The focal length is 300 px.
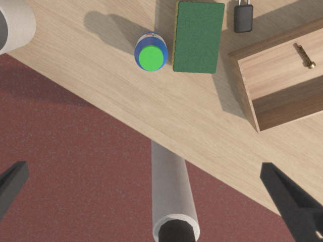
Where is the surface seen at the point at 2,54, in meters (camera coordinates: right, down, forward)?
(-0.620, -0.259, 1.128)

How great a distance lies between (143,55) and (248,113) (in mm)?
200

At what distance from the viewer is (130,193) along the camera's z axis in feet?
4.581

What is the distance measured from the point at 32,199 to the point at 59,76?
1.121 meters

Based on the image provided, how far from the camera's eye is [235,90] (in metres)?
0.485

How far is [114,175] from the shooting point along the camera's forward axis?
135.7 centimetres

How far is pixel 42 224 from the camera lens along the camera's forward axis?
1.451 meters

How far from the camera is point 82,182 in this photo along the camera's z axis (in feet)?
4.475

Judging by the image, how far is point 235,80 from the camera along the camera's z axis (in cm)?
47.8

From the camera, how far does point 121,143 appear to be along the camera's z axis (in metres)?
1.294

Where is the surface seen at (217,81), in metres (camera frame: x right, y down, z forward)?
(0.088, -0.063, 0.478)

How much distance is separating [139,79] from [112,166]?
92.9cm

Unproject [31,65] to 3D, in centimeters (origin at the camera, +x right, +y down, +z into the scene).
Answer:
(-20.3, -8.7, 45.6)

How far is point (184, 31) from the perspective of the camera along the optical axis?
16.21 inches

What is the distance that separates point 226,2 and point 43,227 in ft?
4.638

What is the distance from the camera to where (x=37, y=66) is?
0.457 metres

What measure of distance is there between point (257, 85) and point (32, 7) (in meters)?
0.360
